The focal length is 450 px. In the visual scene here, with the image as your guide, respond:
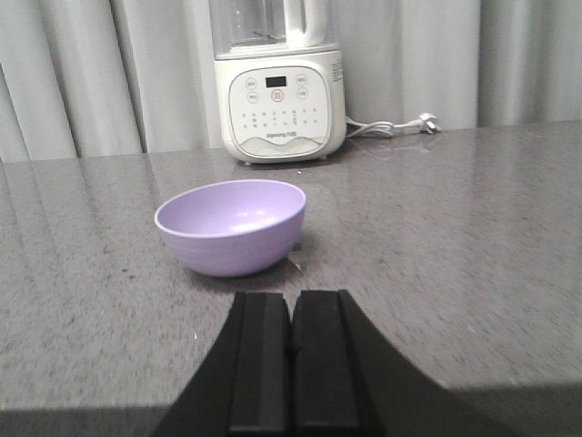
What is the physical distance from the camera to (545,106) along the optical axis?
86.3 centimetres

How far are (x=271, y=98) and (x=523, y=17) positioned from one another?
18.99 inches

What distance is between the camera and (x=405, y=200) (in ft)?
1.760

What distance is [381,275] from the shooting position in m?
0.382

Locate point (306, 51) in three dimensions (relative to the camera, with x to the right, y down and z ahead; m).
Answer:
(0.024, -0.221, 0.653)

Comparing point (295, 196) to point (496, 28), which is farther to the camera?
point (496, 28)

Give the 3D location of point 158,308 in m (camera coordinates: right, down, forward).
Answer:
(-0.106, 0.085, 0.367)

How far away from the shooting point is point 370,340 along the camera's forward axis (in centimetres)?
9.0

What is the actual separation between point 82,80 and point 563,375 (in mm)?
891

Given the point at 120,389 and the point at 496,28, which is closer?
the point at 120,389

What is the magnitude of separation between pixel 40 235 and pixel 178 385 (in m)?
0.347

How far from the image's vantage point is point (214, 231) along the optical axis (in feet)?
1.455

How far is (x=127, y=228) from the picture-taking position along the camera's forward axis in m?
0.531

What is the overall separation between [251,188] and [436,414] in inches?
15.73

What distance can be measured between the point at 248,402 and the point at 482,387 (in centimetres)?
23.2

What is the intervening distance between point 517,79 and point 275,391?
89.4 centimetres

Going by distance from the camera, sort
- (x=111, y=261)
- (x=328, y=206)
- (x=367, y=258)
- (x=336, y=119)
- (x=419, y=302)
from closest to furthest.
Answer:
1. (x=419, y=302)
2. (x=367, y=258)
3. (x=111, y=261)
4. (x=328, y=206)
5. (x=336, y=119)

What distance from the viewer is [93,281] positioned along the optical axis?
419 millimetres

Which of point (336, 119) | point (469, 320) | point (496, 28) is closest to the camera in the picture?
point (469, 320)

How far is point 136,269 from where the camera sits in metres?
0.433

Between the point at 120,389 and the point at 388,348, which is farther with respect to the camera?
the point at 120,389

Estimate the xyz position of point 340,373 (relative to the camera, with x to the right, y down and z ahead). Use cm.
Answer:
(0.9, 3.1, 8.3)

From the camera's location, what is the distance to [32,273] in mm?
447
